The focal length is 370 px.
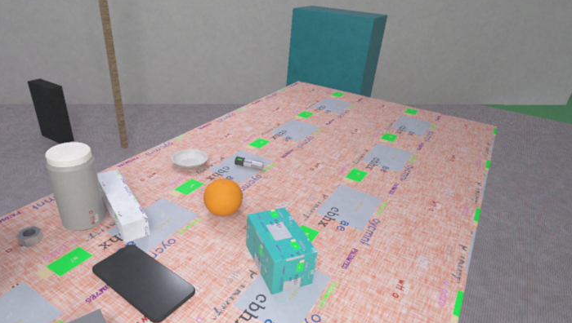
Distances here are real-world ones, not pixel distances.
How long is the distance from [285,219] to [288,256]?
0.089m

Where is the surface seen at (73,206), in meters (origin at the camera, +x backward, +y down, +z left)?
(-0.605, 0.077, 0.361)

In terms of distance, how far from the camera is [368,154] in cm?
101.1

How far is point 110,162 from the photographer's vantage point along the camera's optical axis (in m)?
2.550

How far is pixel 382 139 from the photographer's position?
3.625 feet

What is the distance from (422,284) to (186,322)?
37.6cm

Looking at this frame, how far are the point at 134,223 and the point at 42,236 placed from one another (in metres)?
0.163

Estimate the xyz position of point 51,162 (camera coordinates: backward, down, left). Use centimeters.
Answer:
(-56.9, 0.2, 37.4)

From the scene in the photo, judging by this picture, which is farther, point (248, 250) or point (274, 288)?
point (248, 250)

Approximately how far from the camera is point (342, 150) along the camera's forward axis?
1020 mm

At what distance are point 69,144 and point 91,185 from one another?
0.080 meters

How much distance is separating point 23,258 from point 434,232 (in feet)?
2.396

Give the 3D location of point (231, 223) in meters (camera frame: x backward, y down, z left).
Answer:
(-0.695, 0.120, 0.104)

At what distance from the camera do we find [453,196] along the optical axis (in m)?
0.854

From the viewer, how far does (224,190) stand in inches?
26.65

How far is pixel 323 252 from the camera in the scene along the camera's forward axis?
648 mm

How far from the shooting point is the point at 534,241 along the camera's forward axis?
219.0cm

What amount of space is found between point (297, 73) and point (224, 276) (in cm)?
164.7

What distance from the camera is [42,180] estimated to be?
227.9cm
